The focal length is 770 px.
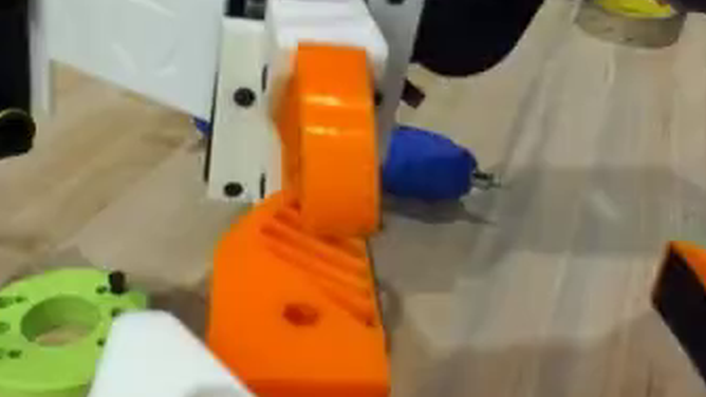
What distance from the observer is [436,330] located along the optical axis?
0.42 metres

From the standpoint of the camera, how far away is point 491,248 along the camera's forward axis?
19.14 inches

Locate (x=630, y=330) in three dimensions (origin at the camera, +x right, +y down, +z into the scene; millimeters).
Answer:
(153, 73, 433)

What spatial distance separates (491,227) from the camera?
507mm

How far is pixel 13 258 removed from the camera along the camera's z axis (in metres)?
0.44

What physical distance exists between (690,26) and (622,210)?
1.415 ft

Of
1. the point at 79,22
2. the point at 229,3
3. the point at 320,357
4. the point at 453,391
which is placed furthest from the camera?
the point at 453,391

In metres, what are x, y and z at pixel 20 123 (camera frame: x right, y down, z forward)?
(-0.147, -0.033, 0.333)

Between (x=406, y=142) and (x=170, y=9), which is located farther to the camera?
(x=406, y=142)

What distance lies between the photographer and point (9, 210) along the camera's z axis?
479mm

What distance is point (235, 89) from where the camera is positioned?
26.8 cm

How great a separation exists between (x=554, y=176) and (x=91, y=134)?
0.34m

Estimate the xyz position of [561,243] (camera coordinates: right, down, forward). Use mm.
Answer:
(132, 29, 497)

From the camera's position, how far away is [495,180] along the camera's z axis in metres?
0.56

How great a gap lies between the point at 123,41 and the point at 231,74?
0.199 feet

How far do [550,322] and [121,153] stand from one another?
316mm

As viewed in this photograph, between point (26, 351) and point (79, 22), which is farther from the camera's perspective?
point (26, 351)

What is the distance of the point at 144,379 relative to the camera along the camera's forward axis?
0.535 ft

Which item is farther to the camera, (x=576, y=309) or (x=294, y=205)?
(x=576, y=309)

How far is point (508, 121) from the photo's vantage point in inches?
25.10

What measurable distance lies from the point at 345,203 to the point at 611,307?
1.001ft

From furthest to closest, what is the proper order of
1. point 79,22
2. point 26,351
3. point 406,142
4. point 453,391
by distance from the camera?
point 406,142 → point 453,391 → point 26,351 → point 79,22

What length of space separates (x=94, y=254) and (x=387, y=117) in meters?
0.24
